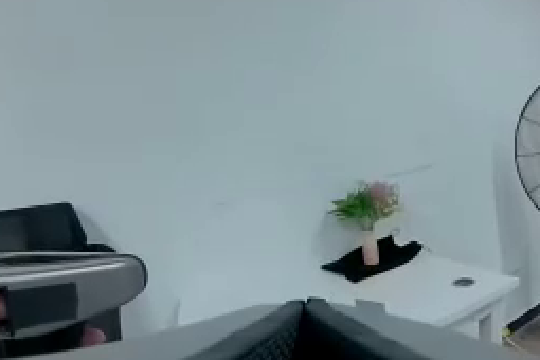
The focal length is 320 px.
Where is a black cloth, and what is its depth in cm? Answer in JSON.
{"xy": [392, 257], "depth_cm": 113.0}
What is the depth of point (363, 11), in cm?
136.6
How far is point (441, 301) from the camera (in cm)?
73.5
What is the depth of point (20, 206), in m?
0.842
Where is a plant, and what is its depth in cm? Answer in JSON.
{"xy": [369, 204], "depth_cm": 112.4}
